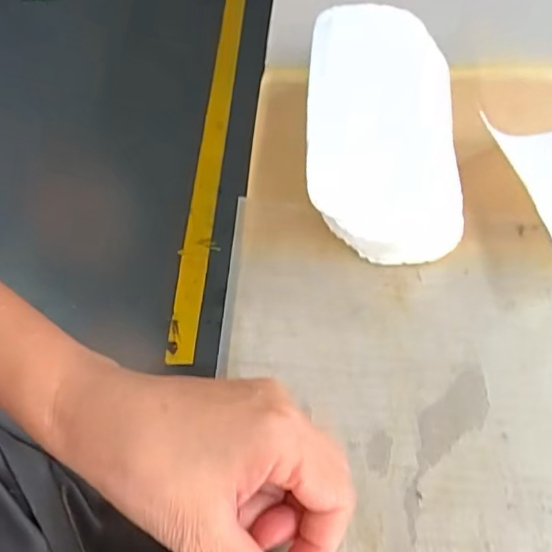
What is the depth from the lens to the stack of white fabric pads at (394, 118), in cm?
36.1
